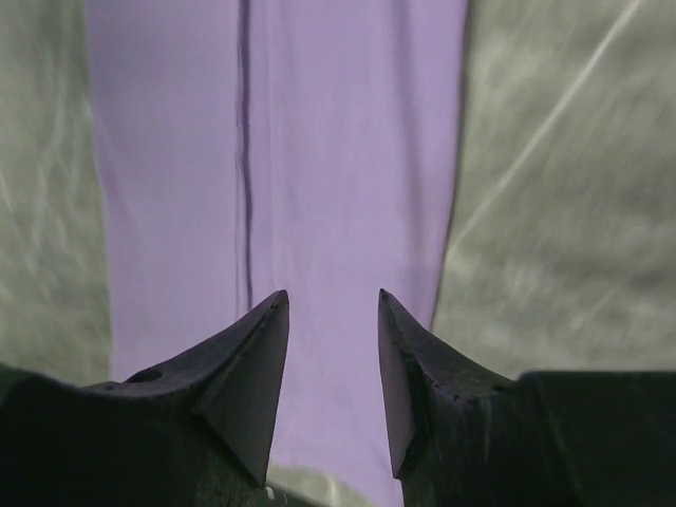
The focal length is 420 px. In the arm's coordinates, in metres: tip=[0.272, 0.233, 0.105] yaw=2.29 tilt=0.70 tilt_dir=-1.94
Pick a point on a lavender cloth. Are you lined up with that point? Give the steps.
Lavender cloth: at (353, 94)
Spot straight below the gripper: (399, 243)
Gap right in the image ≈ -0.026 m
Gap up in the image ≈ 0.079 m
Image right, in the arm's axes = (cos(yaw), sin(yaw)) = (cos(2.29), sin(2.29)) = (-0.659, 0.752)
Image up, in the arm's axes = (-sin(yaw), cos(yaw)) = (-0.752, -0.659)
Move = gap right * image right + gap up * image up = -0.026 * (-0.659, 0.752) + 0.079 * (-0.752, -0.659) = (-0.042, -0.072) m
New position = tip + move = (0.272, 0.233) + (-0.042, -0.072) = (0.230, 0.161) m
Length of the move = sqrt((-0.042)^2 + (-0.072)^2) = 0.083 m
Lined up (within 0.02 m)? 0.083 >= 0.02, so no
